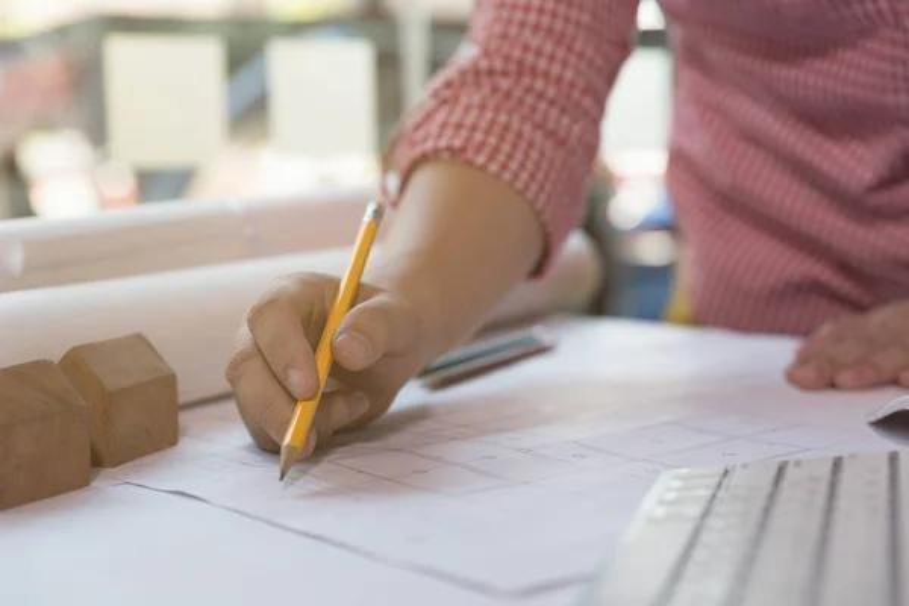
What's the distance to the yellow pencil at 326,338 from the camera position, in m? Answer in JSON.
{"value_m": 0.931}
